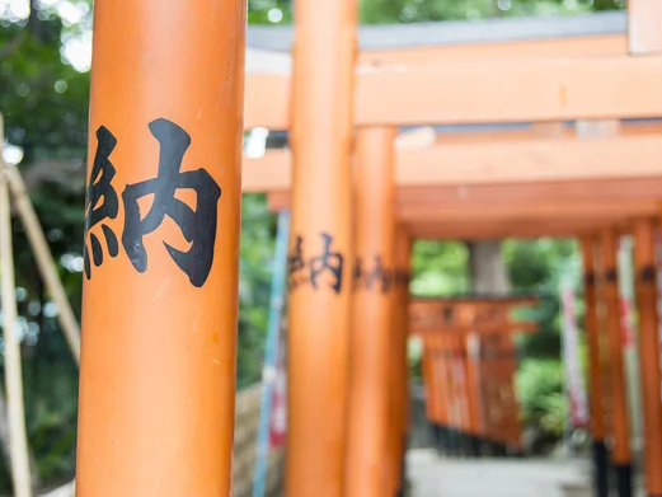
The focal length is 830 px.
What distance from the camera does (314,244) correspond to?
3.04 meters

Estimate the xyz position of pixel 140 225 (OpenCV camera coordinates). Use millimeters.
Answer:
(-332, -40, 1448)

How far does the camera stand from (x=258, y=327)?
9755 mm

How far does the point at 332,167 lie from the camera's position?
9.79ft

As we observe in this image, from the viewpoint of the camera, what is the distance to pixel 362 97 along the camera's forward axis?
311cm

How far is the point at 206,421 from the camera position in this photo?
4.84ft

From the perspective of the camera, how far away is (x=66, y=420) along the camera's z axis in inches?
251

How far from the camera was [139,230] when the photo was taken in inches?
56.9

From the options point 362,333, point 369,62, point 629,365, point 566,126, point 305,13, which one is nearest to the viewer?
point 305,13

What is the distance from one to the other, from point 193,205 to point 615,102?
1.88 m

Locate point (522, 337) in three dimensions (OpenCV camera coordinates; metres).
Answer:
(3.41, 1.58, 14.90)

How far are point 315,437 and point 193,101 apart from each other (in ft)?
5.65

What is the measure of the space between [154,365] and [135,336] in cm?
6

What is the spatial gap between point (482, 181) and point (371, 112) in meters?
1.60

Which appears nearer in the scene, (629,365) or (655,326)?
(655,326)

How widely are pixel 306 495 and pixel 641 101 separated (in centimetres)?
176

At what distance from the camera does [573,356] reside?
37.2 ft

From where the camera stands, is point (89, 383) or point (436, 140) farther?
point (436, 140)

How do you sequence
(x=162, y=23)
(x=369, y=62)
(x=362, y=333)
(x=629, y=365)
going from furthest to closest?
1. (x=629, y=365)
2. (x=369, y=62)
3. (x=362, y=333)
4. (x=162, y=23)

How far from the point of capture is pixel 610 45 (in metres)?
4.77

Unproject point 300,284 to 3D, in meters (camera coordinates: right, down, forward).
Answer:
(-0.11, 0.13, 3.08)

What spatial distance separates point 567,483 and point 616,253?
3128 mm
